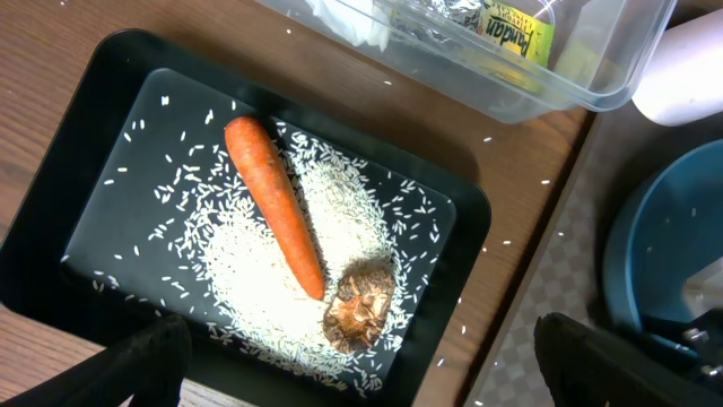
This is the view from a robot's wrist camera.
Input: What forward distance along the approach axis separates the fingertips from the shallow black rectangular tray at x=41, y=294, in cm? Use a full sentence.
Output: Projected onto the approach axis, the distance from the fingertips to the shallow black rectangular tray at x=41, y=294 comes to 12.0 cm.
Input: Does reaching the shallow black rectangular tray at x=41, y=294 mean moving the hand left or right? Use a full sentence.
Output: The lateral correction needed for the shallow black rectangular tray at x=41, y=294 is to the left.
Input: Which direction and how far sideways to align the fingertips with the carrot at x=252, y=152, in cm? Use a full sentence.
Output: Taken left-right from the claw, the carrot at x=252, y=152 is located 7.3 cm to the left.
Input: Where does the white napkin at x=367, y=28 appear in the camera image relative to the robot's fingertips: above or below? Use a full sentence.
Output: The white napkin at x=367, y=28 appears above the robot's fingertips in the camera image.
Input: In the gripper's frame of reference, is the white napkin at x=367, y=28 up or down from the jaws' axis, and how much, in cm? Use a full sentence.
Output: For the arm to point straight at the white napkin at x=367, y=28, its up/down shift in the gripper frame is 7.0 cm up.
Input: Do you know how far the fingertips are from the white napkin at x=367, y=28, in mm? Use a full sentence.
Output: Measured at the fingertips, my distance to the white napkin at x=367, y=28 is 196 mm.
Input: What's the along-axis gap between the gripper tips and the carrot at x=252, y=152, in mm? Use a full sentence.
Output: The axial distance from the jaws to the carrot at x=252, y=152 is 160 mm.
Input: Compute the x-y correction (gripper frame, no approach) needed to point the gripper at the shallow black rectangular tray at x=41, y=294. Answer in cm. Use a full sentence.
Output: Aligning the claw with the shallow black rectangular tray at x=41, y=294 in the end effector's frame takes 21.6 cm to the left and 8.9 cm down.
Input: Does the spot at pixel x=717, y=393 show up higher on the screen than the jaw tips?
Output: No.
